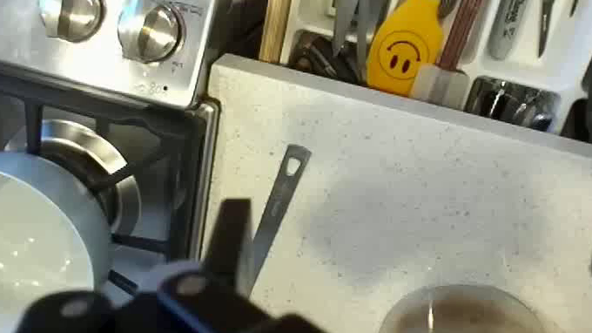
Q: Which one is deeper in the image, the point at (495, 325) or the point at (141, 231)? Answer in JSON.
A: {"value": "point at (141, 231)"}
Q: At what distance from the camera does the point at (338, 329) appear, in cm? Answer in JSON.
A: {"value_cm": 64.0}
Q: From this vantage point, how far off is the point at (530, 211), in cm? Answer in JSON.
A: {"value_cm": 54.7}
